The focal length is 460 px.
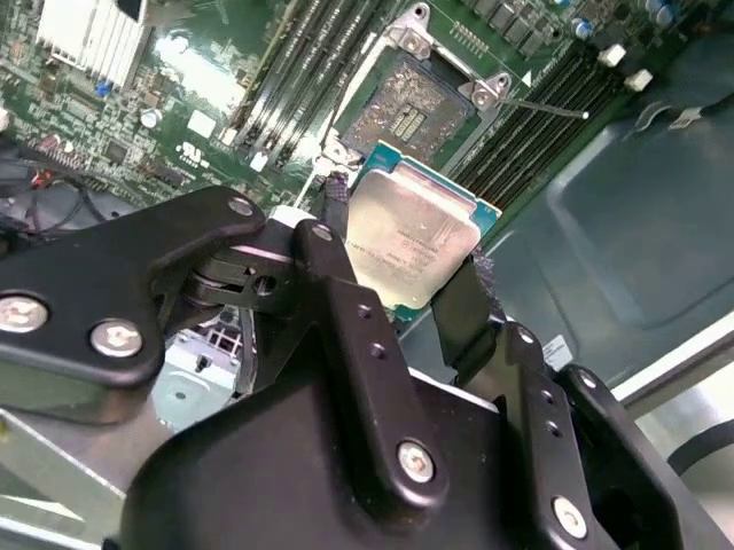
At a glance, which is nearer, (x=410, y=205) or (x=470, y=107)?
(x=410, y=205)

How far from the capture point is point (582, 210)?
0.240m

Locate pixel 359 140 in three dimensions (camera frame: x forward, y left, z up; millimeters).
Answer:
(256, 3, 74)

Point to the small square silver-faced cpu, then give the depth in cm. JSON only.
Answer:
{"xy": [422, 220], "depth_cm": 14.0}

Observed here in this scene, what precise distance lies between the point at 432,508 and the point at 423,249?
96 mm

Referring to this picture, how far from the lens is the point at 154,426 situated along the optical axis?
0.063m

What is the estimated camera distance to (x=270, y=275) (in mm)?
106

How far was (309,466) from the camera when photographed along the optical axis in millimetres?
61

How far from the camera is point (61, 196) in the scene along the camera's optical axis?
0.283 metres

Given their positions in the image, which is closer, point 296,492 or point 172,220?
point 296,492

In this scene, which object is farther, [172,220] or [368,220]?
[368,220]

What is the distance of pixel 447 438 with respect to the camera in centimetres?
7.9

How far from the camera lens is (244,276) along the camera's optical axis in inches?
4.00

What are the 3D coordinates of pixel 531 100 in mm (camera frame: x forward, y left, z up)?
(242, -89, 93)

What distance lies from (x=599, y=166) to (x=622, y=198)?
0.036 metres

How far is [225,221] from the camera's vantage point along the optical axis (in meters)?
0.097

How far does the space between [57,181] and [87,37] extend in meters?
0.095
